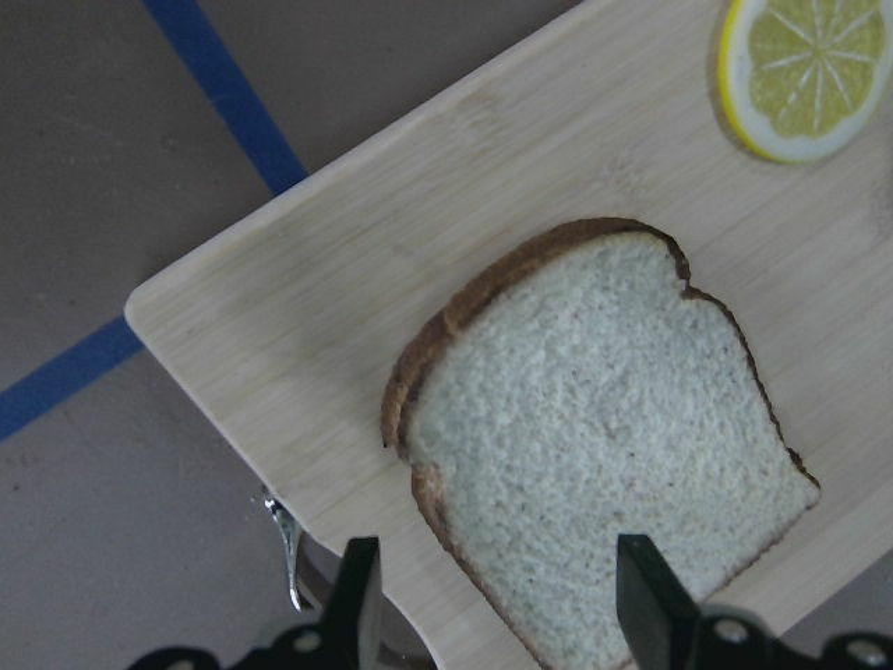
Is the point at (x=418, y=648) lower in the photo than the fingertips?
yes
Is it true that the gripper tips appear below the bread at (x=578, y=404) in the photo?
yes
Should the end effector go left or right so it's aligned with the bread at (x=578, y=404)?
right
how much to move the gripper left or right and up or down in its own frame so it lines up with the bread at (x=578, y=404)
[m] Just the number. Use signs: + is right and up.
[0.023, 0.039]
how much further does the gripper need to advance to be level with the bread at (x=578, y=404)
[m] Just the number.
0.019
